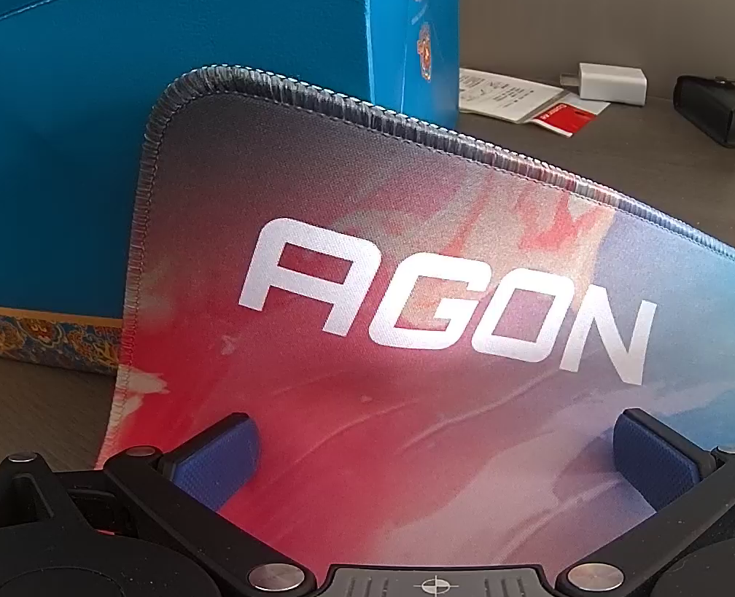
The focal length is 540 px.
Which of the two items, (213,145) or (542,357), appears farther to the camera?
(542,357)

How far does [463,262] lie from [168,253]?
0.245 ft

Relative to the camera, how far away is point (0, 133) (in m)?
0.13

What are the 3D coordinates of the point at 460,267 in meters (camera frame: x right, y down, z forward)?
(0.024, -0.008, 0.140)

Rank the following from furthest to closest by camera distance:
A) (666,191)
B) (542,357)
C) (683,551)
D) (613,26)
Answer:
(613,26) → (666,191) → (542,357) → (683,551)

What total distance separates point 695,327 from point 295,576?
0.530 ft

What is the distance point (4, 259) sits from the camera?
0.16m

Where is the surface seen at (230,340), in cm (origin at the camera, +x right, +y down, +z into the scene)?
(-3.6, 1.1, 14.1)

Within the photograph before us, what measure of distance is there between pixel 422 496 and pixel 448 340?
45mm

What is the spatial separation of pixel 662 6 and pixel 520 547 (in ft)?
1.36

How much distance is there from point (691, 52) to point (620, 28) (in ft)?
0.21

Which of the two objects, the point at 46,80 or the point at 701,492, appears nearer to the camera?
the point at 701,492

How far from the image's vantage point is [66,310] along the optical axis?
0.17m

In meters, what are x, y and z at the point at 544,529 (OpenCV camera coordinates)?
(0.046, 0.063, 0.132)

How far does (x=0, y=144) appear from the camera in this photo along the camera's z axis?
0.13 metres

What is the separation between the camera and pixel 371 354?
0.15 m

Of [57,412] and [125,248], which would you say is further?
[57,412]

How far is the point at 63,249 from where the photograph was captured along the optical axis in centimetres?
15.2

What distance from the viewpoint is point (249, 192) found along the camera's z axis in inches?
4.57

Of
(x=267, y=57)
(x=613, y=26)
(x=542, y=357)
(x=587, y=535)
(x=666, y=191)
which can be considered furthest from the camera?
(x=613, y=26)

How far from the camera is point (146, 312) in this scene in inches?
5.48

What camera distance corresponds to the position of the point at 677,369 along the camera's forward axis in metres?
0.16

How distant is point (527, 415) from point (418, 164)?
0.09 meters
